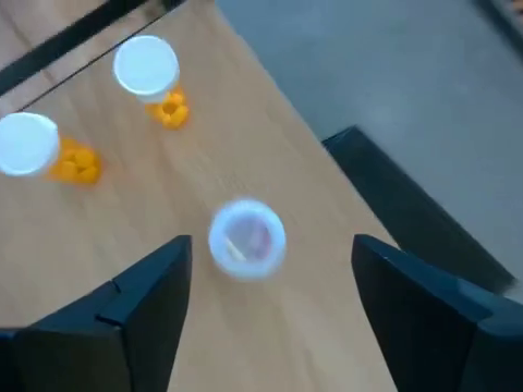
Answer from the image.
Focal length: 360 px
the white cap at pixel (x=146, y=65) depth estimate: 15.2 centimetres
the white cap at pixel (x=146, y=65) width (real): 2.9 centimetres
